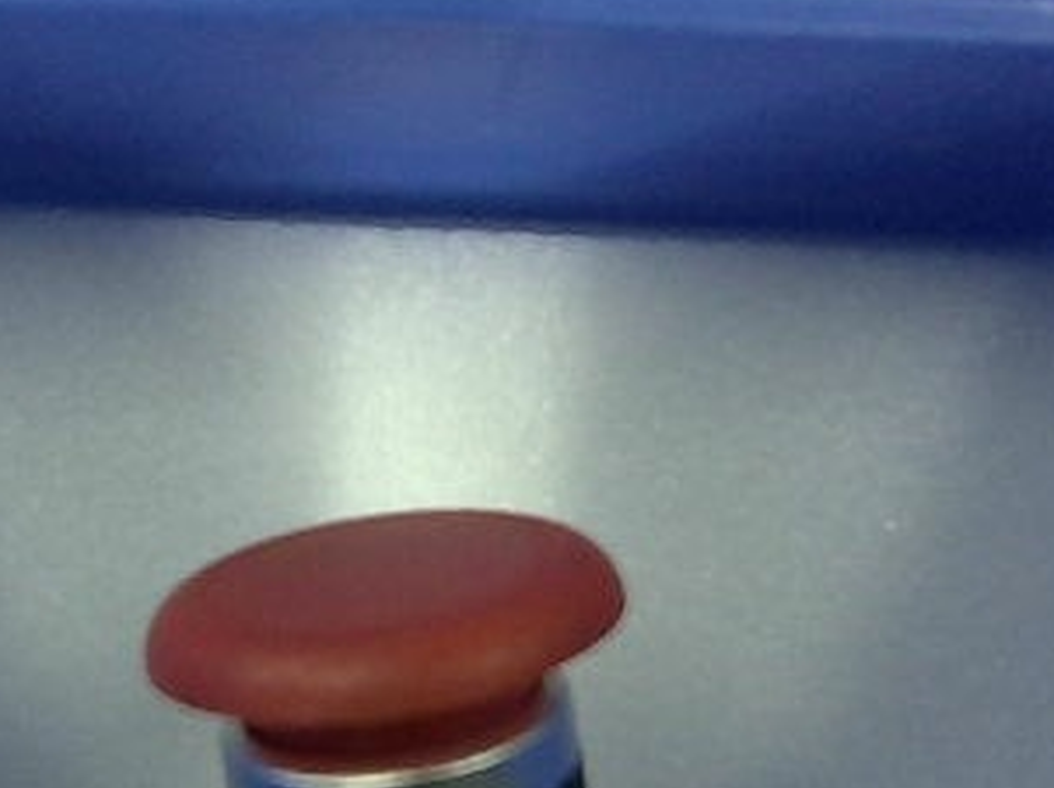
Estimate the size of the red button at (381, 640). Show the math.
Real span ≈ 4.2 cm
Opposite edges: (147, 653), (609, 628)
Apparent span = √((609 - 147)² + (653 - 628)²) = 463 px
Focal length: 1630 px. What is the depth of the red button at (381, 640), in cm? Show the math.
Distance = focal length × real span / apparent span = 1630 × 4.2 / 463 = 14.8 cm
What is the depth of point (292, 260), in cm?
17.8
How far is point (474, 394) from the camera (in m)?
0.181
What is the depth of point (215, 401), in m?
0.180
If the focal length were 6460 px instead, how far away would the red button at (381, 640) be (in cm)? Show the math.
Distance = focal length × real span / apparent span = 6460 × 4.2 / 463 = 58.6 cm
